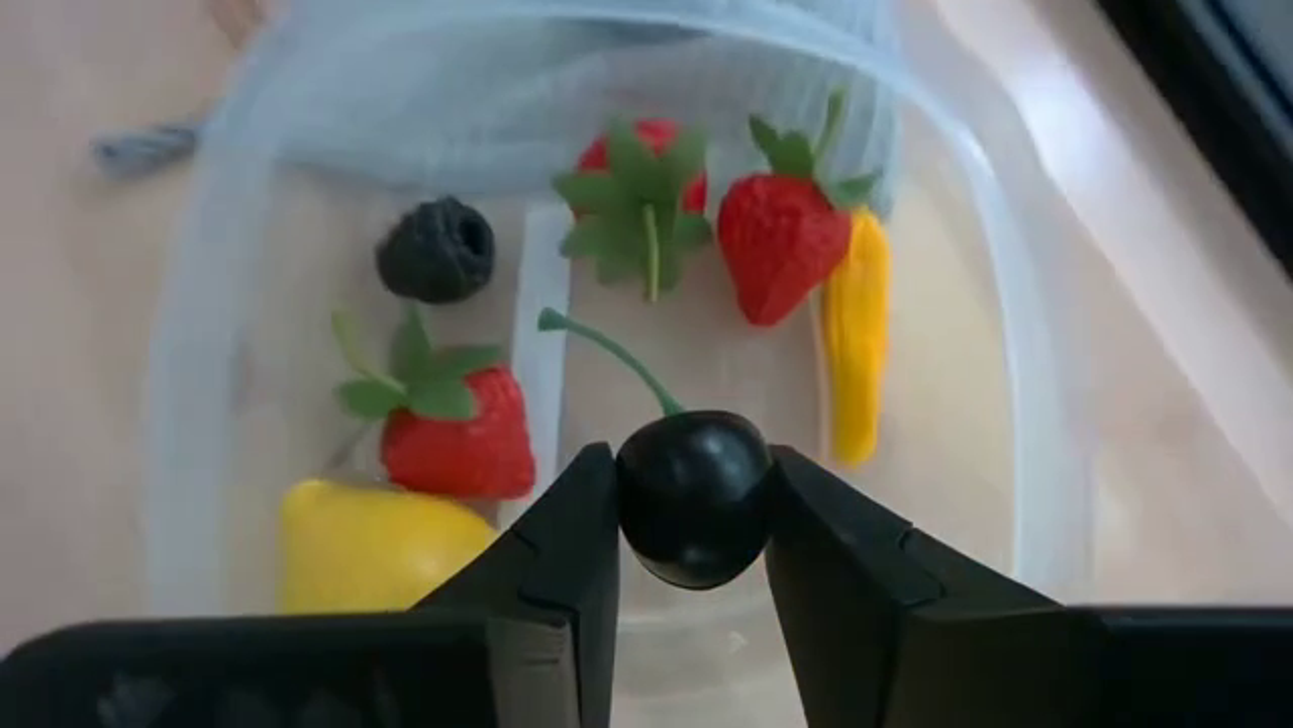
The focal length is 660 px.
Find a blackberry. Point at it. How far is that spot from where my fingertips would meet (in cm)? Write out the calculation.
Where the fingertips would meet: pixel (707, 474), depth: about 10.9 cm
Blackberry: pixel (435, 247), depth: about 14.0 cm
Ahead = object depth - fingertip depth = 14.0 - 10.9 = 3.1 cm
Right of the fingertips: about -5.5 cm
Down from the fingertips: about -4.3 cm
Straight-line distance = sqrt(ahead^2 + right^2 + down^2) = sqrt(3.1^2 + (-5.5)^2 + (-4.3)^2) = 7.6 cm
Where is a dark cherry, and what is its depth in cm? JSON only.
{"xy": [693, 496], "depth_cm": 9.1}
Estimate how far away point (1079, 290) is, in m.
0.191
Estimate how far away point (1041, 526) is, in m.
0.175
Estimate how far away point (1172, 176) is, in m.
0.204
